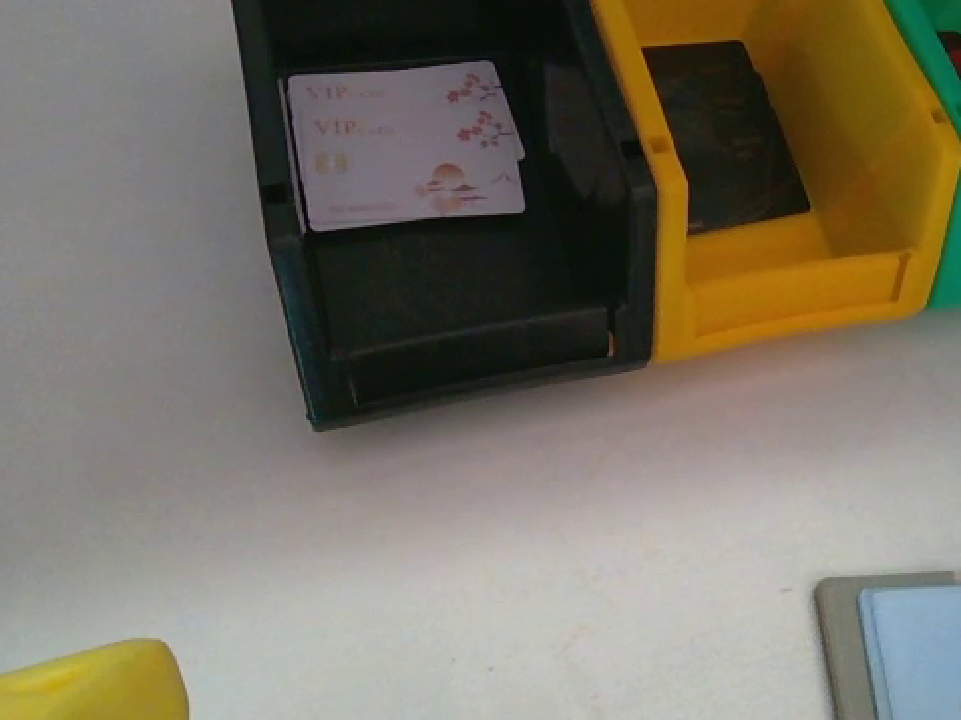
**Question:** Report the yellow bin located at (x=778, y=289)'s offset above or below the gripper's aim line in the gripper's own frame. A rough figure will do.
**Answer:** The gripper's vertical error to the yellow bin located at (x=778, y=289), expressed in its own frame, is 0.02 meters down.

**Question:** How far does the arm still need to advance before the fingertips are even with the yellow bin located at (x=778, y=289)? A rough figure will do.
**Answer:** In the gripper's forward direction, the gap from the tips to the yellow bin located at (x=778, y=289) measures 0.21 meters.

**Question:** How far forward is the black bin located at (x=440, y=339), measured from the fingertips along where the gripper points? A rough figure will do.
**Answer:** The remaining forward travel before the fingers are even with the black bin located at (x=440, y=339) is 0.17 meters.

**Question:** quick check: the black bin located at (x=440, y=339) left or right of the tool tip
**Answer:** With respect to the fingers, the black bin located at (x=440, y=339) is located on the left.

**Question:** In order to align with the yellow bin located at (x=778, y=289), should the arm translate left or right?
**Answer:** For alignment with the yellow bin located at (x=778, y=289), the direction of travel is right.

